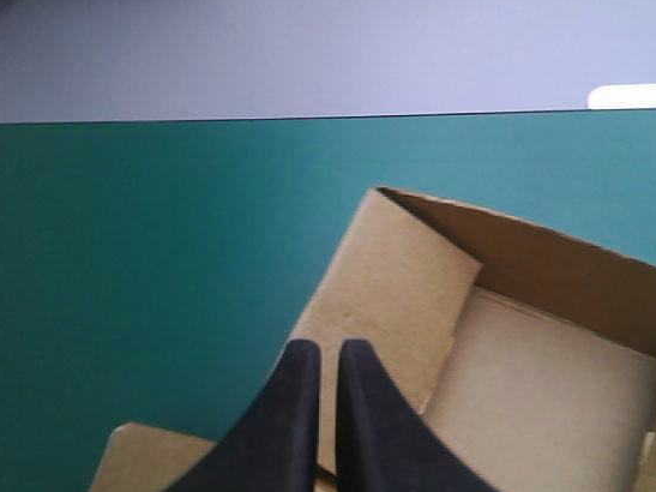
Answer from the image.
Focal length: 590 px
At what distance from the camera does the box at (539, 423) appear, in cm? Leave out the unit. Answer: 42.6
Find the distance between the surface at (118, 79) and the camera. [cm] Leave out the unit. Answer: 73.6
I need to know which of the surface at (191, 484) and the surface at (262, 70) is farther from the camera. Answer: surface at (262, 70)
what is distance of the surface at (277, 109) to the camera
[cm] Leave out the unit. Answer: 65.1
What's farther from the viewpoint: the surface at (16, 306) or the surface at (85, 115)? Answer: surface at (85, 115)
how far away is the surface at (113, 43) from the camera in this shot
[cm] Leave out the unit. Answer: 76.8
How long would a straight line from the surface at (118, 79) to the box at (539, 423) be, in cm? Leave out the unit. Answer: 61.2
